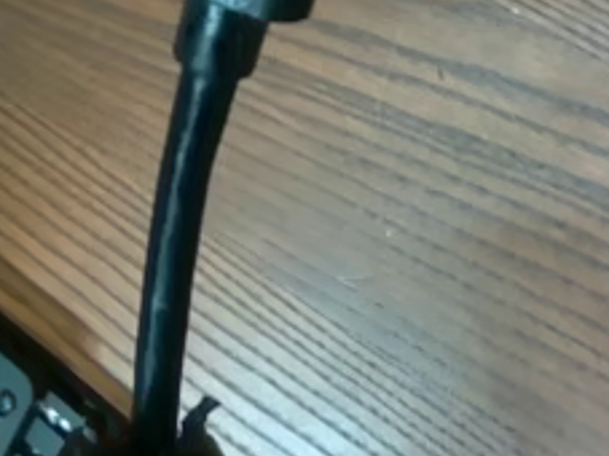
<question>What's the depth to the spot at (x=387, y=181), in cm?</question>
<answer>It's roughly 30.4 cm from the lens.</answer>
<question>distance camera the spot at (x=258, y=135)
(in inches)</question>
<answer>12.4 in, roughly.</answer>
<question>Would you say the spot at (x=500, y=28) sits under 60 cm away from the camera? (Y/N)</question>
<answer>Y</answer>
